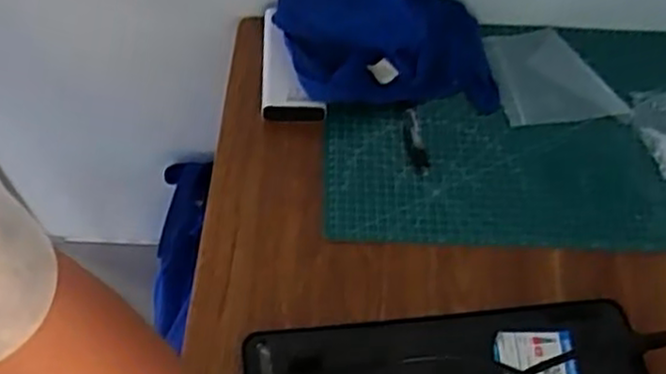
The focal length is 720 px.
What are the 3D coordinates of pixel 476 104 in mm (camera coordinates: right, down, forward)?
(156, -89, 796)

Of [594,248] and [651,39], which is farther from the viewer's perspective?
[651,39]

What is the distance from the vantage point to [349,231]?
2.299 ft

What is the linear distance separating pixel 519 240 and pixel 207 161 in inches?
23.10

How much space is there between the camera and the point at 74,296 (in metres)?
0.294

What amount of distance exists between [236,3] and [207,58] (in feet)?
0.438

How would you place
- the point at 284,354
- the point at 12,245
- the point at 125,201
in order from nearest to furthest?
1. the point at 12,245
2. the point at 284,354
3. the point at 125,201

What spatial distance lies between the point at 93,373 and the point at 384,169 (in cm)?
48.4

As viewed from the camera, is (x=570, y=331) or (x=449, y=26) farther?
(x=449, y=26)

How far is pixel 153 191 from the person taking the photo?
3.953ft

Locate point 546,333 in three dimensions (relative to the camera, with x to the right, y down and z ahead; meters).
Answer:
(0.176, 0.121, 0.598)

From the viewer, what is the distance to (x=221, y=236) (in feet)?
2.249

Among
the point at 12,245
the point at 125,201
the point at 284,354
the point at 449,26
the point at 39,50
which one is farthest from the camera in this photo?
the point at 125,201

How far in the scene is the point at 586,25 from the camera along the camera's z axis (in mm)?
897

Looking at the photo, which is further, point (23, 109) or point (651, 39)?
point (23, 109)

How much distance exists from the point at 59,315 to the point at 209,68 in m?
0.751

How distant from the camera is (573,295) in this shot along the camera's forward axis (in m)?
0.694

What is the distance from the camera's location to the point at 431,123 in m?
0.779

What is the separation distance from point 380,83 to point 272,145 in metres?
0.136

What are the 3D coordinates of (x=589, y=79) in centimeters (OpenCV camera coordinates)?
(28.9, -12.1, 83.4)

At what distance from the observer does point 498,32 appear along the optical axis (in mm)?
867

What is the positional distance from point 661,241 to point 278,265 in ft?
1.261

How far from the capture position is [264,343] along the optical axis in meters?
0.604
